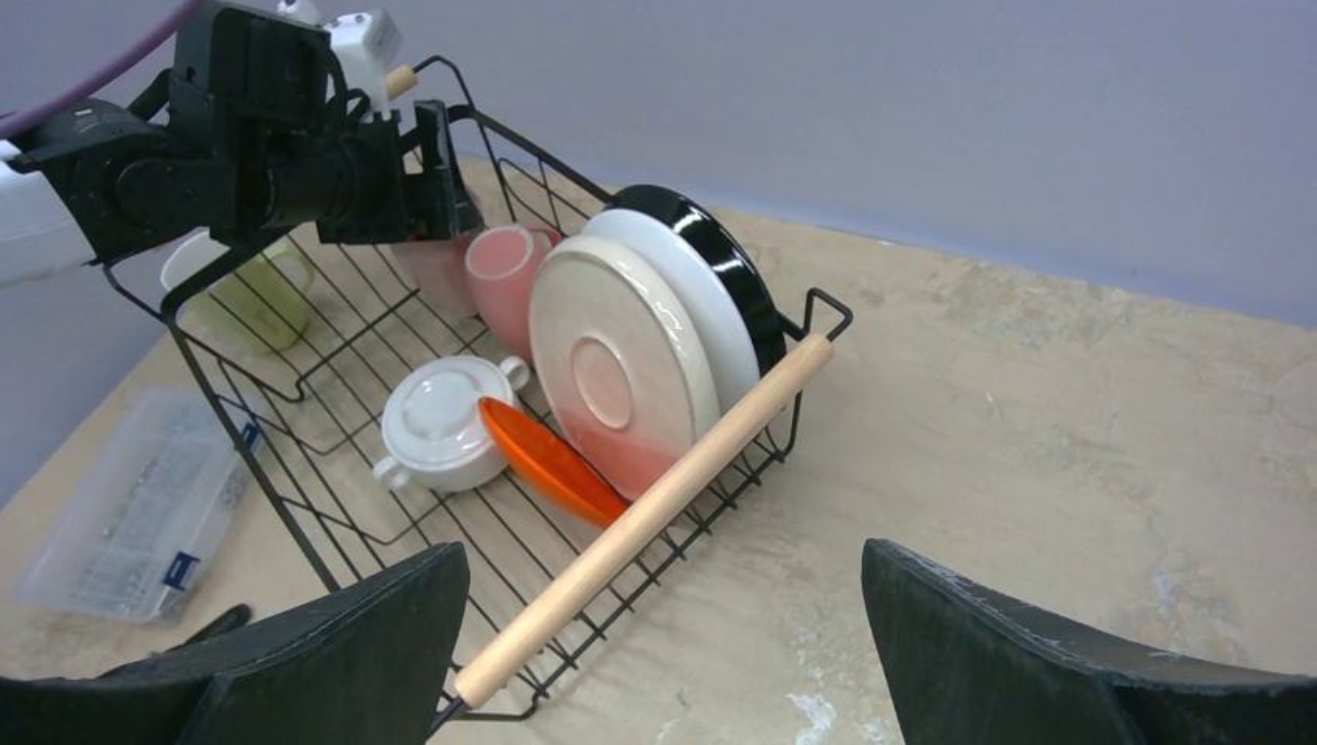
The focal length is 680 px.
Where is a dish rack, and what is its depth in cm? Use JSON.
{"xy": [308, 388], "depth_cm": 65.7}
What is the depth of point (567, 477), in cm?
43.4
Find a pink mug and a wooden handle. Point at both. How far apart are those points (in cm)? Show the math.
Pink mug: pixel (510, 249), depth ≈ 54.0 cm
Wooden handle: pixel (569, 593), depth ≈ 31.4 cm
Difference in the image plane ≈ 22.0 cm
Depth difference = 54.0 - 31.4 = 22.6 cm
Distance = sqrt(difference in the image plane^2 + depth difference^2) = sqrt(22.0^2 + 22.6^2) = 31.5 cm
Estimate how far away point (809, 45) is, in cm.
54.5
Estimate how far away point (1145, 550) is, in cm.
46.7
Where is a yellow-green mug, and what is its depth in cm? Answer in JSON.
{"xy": [253, 306], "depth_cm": 61.7}
